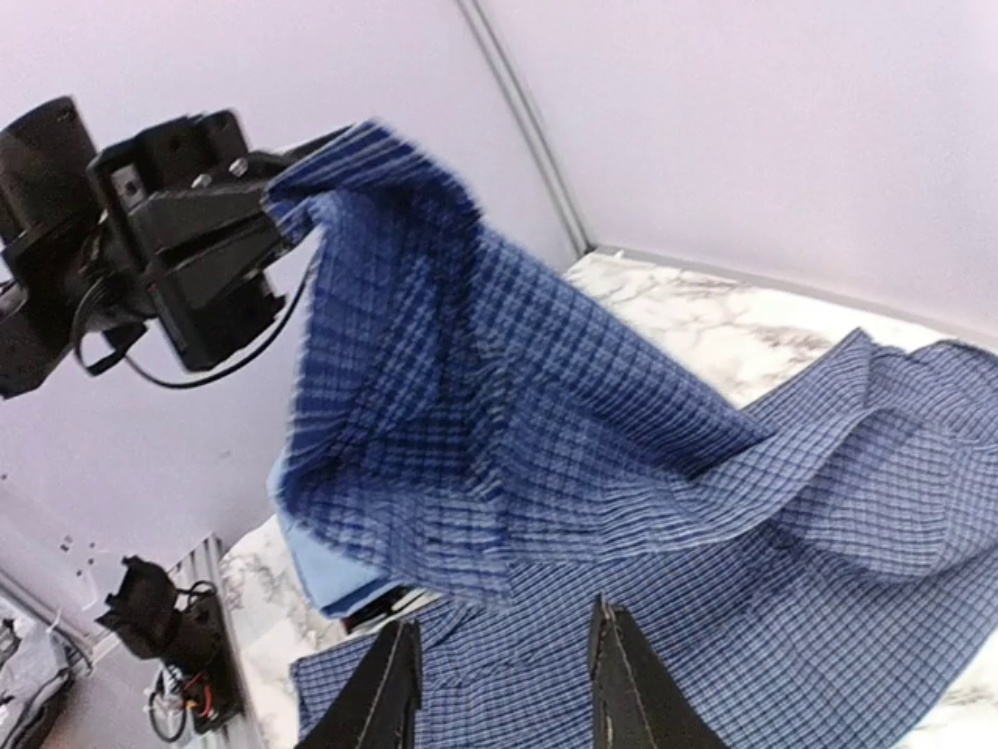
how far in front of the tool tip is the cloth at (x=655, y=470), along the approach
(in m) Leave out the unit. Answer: 0.138
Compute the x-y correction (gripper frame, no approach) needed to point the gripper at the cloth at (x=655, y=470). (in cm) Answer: right: 8.1 / down: 6.3
